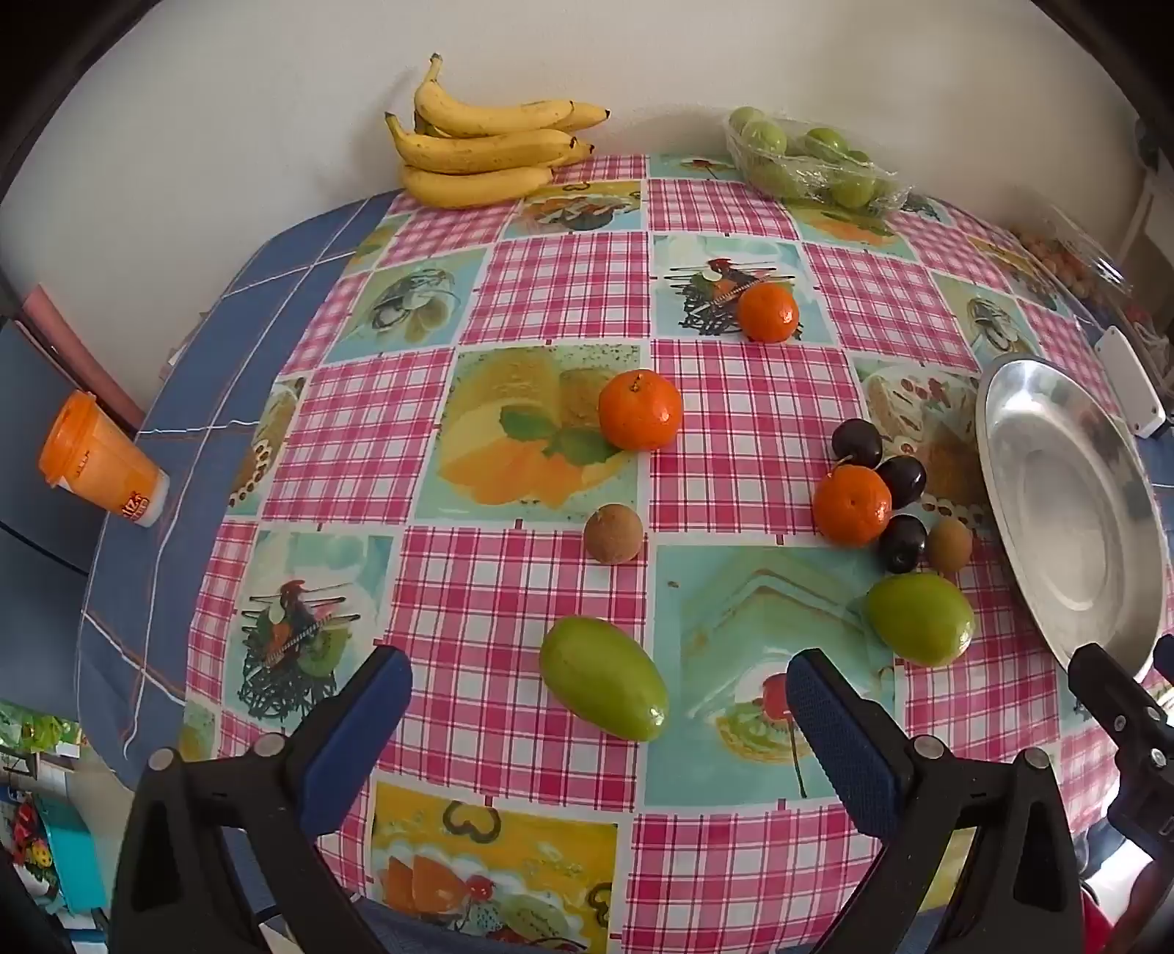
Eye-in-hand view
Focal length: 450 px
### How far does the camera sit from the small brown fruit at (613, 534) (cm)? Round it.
18 cm

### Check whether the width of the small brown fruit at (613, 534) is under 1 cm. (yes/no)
No

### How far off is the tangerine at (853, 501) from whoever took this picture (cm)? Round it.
17 cm

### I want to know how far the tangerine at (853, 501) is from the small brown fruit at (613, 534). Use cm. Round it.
10 cm

